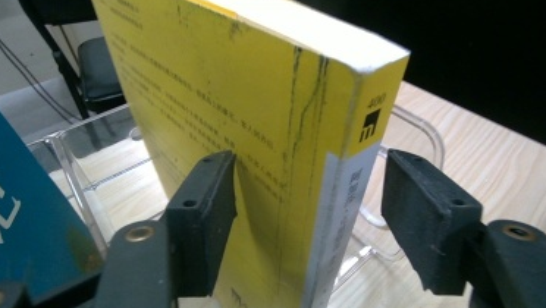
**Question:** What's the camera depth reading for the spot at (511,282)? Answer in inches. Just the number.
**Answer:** 2.1

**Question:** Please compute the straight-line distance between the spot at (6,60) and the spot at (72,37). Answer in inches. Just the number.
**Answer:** 9.2

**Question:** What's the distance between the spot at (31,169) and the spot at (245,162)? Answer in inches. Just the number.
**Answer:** 5.1

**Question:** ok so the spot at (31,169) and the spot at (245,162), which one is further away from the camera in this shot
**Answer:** spot at (31,169)

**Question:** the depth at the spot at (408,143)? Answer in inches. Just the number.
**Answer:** 6.9

